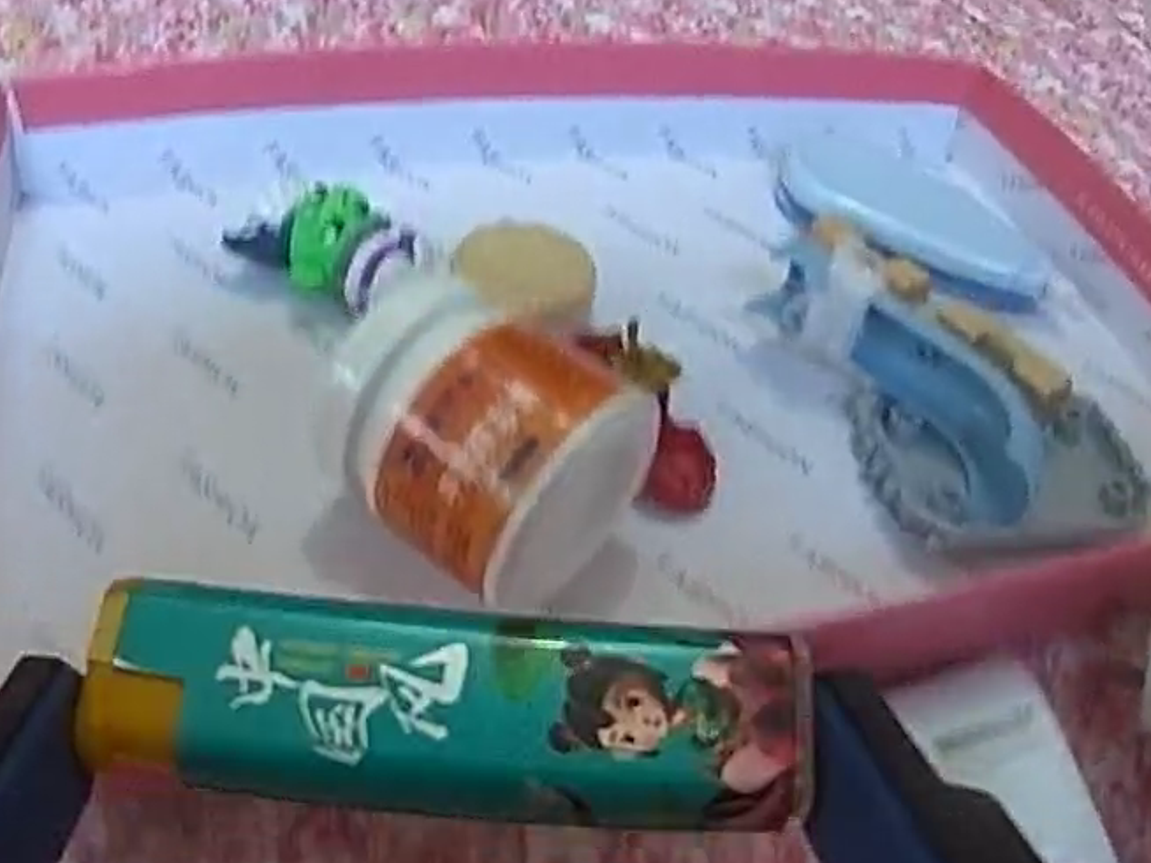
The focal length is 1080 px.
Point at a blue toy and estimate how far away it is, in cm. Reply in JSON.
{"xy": [935, 398], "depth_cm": 20.1}
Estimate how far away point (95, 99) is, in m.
0.242
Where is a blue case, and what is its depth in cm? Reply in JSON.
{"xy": [921, 226], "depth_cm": 24.5}
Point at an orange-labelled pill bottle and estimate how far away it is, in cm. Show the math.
Location: (497, 460)
Endpoints: (400, 544), (559, 326)
Span in pixels = sqrt((559 - 400)^2 + (544 - 326)^2) = 270 px
True span ≈ 4.1 cm
Distance = focal length * true span / span in pixels = 1080 * 4.1 / 270 = 16.4 cm
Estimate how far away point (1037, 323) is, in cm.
24.7
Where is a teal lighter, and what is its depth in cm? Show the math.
Location: (446, 714)
Endpoints: (440, 815), (459, 610)
Span in pixels = sqrt((459 - 440)^2 + (815 - 610)^2) = 206 px
True span ≈ 2.1 cm
Distance = focal length * true span / span in pixels = 1080 * 2.1 / 206 = 11.0 cm
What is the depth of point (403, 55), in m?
0.257
